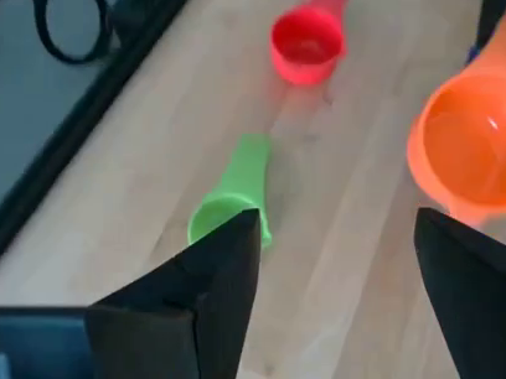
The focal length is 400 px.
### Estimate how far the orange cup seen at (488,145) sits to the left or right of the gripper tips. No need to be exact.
Around 0.10 m to the right.

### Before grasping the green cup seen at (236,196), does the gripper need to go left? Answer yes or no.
Yes.

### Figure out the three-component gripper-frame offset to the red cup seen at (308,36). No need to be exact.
Travel 0.01 m to the left, 0.04 m up and 0.36 m forward.

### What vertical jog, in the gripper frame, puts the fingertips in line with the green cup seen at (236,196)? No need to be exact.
The up/down offset of the green cup seen at (236,196) from the tool axis, in the gripper's own frame, is 0.09 m down.

